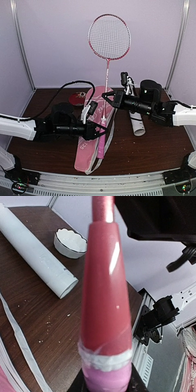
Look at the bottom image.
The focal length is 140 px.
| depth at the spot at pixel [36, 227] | 45.7 cm. |
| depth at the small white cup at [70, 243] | 49.5 cm. |
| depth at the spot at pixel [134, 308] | 52.8 cm. |
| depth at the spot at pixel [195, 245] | 9.3 cm. |
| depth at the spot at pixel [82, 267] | 48.2 cm. |
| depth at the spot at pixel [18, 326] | 24.2 cm. |
